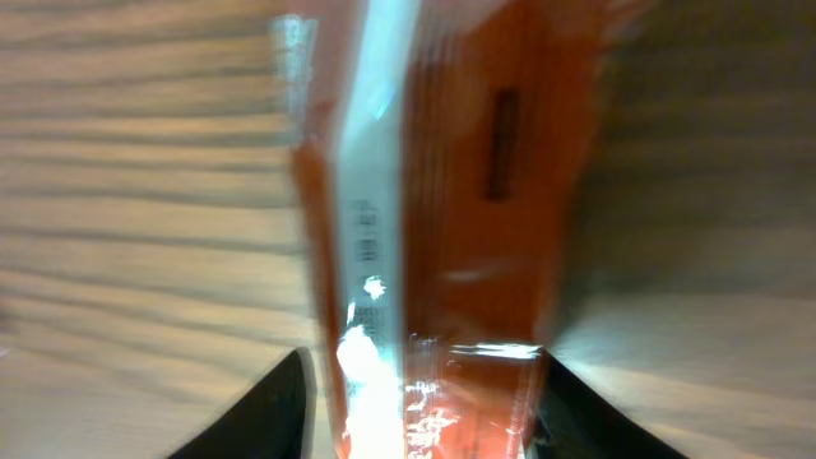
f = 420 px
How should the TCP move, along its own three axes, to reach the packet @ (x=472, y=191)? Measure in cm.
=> 1.1 centimeters right, then 4.9 centimeters up, then 0.9 centimeters back
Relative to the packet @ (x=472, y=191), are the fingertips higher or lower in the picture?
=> lower
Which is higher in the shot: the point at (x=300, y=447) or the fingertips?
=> the fingertips
